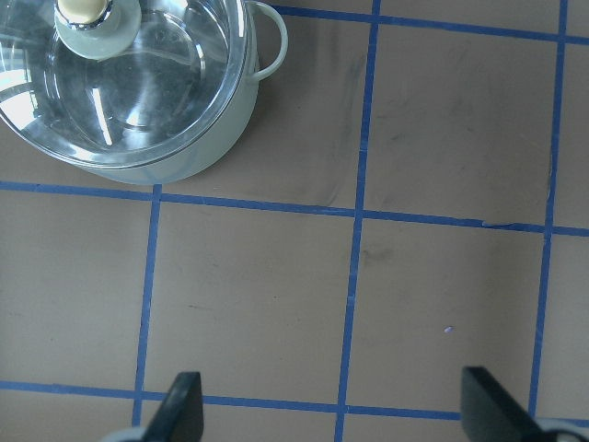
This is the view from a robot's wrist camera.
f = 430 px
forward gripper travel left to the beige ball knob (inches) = 6.7
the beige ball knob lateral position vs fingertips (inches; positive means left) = 6.9
